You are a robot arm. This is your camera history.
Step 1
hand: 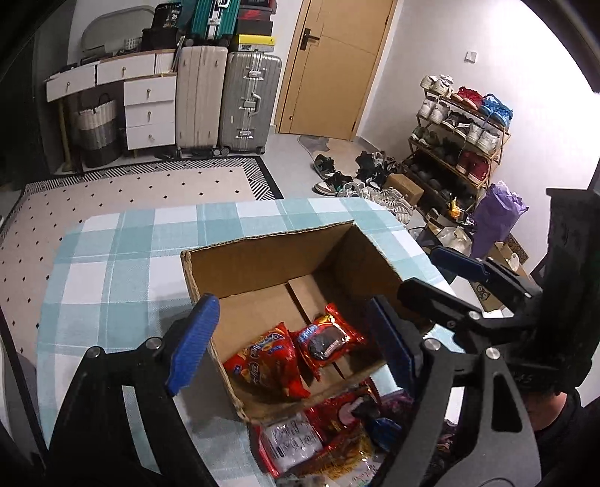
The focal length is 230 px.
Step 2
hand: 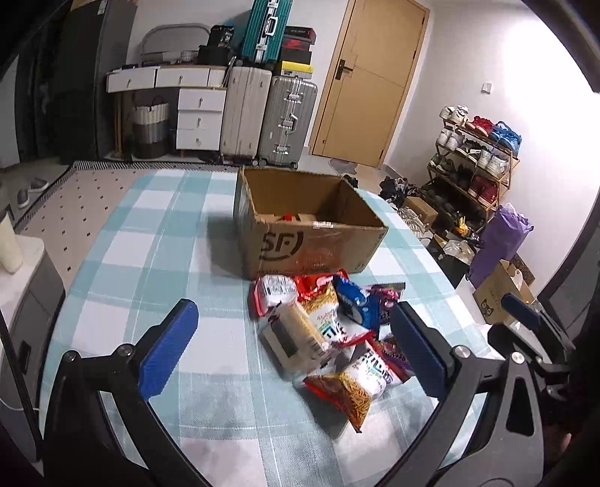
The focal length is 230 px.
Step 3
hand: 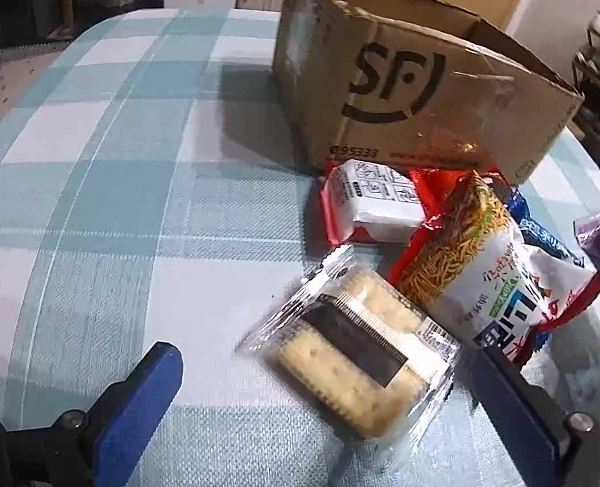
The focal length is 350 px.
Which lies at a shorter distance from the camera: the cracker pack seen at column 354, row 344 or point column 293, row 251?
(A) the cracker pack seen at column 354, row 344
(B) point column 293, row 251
A
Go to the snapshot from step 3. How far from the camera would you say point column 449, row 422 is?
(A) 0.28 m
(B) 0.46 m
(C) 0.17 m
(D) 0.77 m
C
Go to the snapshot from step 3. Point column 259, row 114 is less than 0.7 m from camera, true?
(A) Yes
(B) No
A
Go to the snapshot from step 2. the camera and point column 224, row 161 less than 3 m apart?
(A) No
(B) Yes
B
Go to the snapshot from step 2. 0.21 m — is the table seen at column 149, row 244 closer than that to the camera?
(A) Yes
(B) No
B
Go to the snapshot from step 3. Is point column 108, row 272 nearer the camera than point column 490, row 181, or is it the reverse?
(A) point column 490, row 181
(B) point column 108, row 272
B
